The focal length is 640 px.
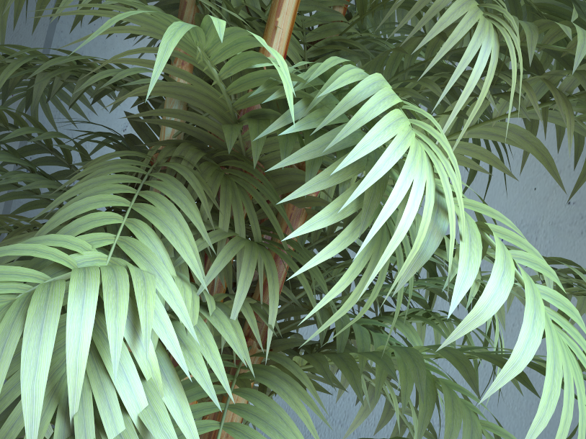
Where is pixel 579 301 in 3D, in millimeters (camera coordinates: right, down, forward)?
(296, 84, 655)

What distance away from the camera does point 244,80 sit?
468mm

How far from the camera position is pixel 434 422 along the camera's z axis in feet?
5.08

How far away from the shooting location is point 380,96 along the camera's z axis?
39 centimetres

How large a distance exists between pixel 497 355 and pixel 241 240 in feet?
0.68

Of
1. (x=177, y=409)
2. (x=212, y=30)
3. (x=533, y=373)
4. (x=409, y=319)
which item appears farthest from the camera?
(x=533, y=373)

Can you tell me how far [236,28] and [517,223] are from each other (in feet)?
4.29

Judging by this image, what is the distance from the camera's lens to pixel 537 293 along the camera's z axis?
1.29 ft

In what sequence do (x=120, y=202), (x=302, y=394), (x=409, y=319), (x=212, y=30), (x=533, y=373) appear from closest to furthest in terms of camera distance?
(x=212, y=30) → (x=120, y=202) → (x=302, y=394) → (x=409, y=319) → (x=533, y=373)

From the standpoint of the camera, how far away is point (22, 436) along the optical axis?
1.75 ft

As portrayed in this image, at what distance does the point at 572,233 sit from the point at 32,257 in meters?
1.35

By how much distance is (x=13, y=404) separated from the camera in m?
0.33

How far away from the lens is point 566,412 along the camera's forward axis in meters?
0.37

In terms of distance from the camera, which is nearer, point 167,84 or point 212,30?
point 212,30

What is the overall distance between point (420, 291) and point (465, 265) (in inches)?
49.6

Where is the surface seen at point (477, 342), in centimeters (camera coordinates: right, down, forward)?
(45, 30, 154)

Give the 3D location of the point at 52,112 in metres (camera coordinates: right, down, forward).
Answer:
(-0.83, -0.37, 2.21)

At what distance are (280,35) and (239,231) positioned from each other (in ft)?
0.67

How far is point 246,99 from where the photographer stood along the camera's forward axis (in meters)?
0.49

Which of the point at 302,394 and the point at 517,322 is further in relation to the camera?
the point at 517,322

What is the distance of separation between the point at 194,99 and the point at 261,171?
3.5 inches

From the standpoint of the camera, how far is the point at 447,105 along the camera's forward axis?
0.64 m

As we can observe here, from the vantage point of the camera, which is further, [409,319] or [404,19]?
[409,319]
